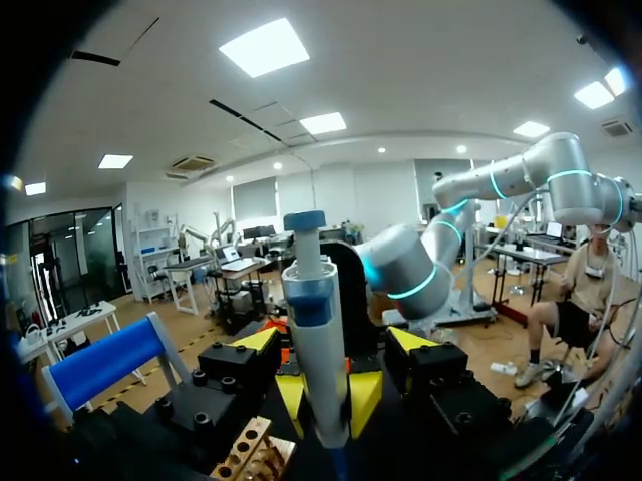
1. Camera distance of the spot at (470, 338)? Round it. Tell me briefly.
The spot at (470, 338) appears at a camera distance of 1.6 m.
2. depth from camera for the spot at (269, 295)
Round it. Tell me briefly.
In this image, the depth of the spot at (269, 295) is roughly 3.3 m.
3. Does the spot at (313, 135) fall at a range of less than 7.9 m from the camera?
Yep
4. I'd like the distance from the camera to the spot at (459, 112). Round it. Tell me briefly.
The camera is separated from the spot at (459, 112) by 2.2 m.
5. From where this photo was taken, how far away is the spot at (325, 158)? Round it. Tell me briefly.
The distance from the camera to the spot at (325, 158) is 4.5 m.
6. What distance separates the spot at (164, 320) from the camera? Round it. Tell me briefly.
The depth of the spot at (164, 320) is 2.3 m.
